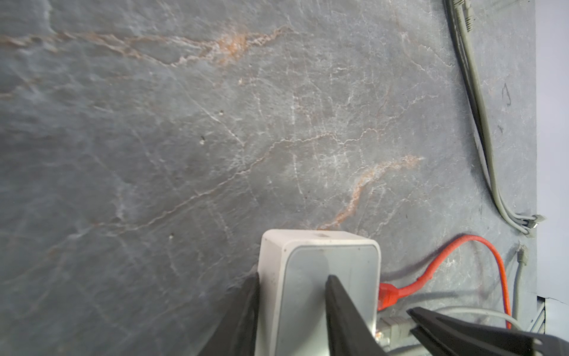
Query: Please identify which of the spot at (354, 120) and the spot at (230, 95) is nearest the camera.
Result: the spot at (230, 95)
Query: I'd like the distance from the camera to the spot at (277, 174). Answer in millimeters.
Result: 109 mm
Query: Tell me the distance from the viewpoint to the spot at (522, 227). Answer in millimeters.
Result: 351 mm
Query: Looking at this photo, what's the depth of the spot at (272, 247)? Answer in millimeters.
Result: 92 mm
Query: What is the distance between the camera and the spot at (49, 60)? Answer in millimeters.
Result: 66 mm
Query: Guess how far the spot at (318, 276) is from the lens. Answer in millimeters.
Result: 92 mm
